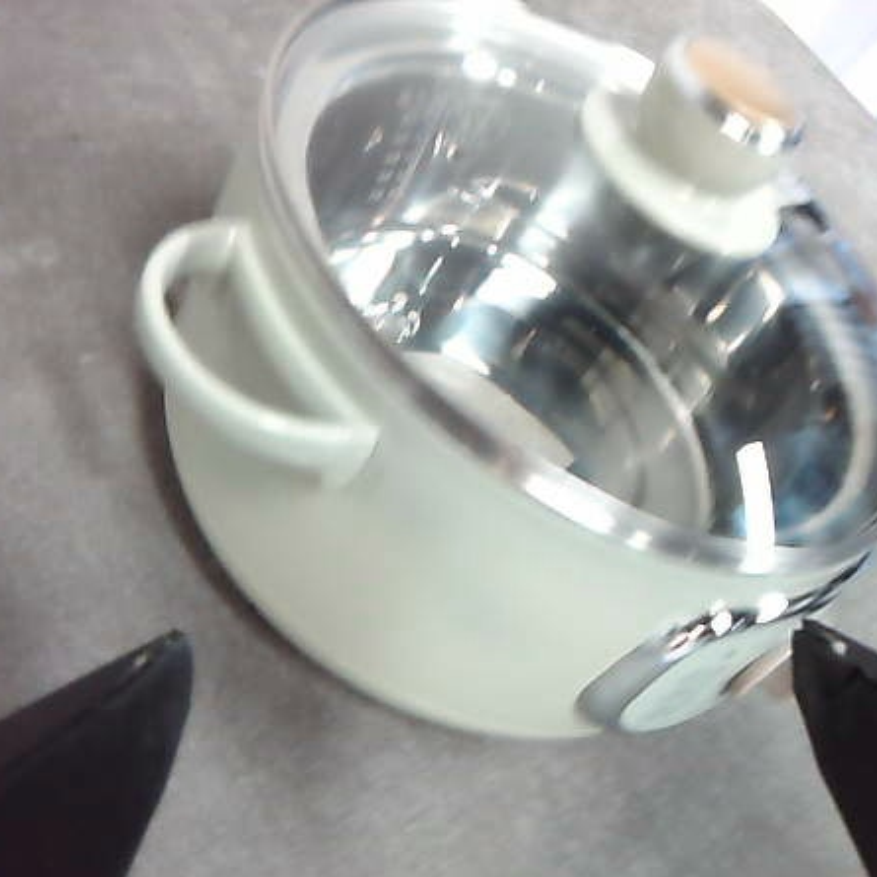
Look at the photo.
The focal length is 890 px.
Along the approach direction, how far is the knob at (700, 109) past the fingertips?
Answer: 14.3 centimeters
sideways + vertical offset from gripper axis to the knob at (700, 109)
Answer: 5.5 centimeters right, 7.9 centimeters up
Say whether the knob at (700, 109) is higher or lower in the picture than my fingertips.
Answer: higher
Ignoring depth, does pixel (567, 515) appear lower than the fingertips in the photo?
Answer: no
